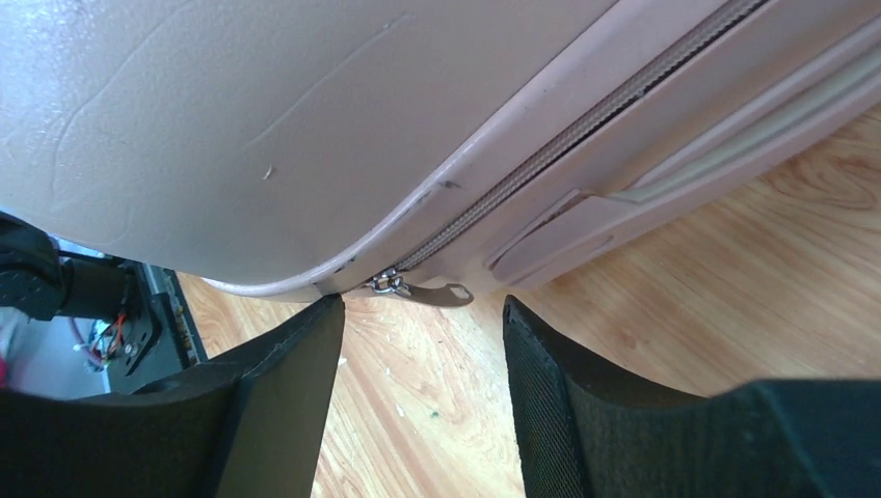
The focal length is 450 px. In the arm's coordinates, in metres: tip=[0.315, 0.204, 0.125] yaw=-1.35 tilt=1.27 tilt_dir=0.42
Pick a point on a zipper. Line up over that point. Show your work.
Zipper: pixel (582, 129)
Going straight down, the gripper lands at: (418, 305)
Gap right in the image ~ 0.064 m
Gap up in the image ~ 0.032 m
Image right, in the arm's axes = (cos(yaw), sin(yaw)) = (cos(-1.35), sin(-1.35)) = (0.219, -0.976)
Image up, in the arm's axes = (-sin(yaw), cos(yaw)) = (0.976, 0.219)
Move = gap right * image right + gap up * image up = 0.064 * (0.219, -0.976) + 0.032 * (0.976, 0.219) = (0.045, -0.055) m
New position = tip + move = (0.315, 0.204) + (0.045, -0.055) = (0.360, 0.149) m
Distance to move = sqrt(0.045**2 + (-0.055)**2) = 0.071 m
Already lined up (within 0.02 m)? 0.071 >= 0.02, so no
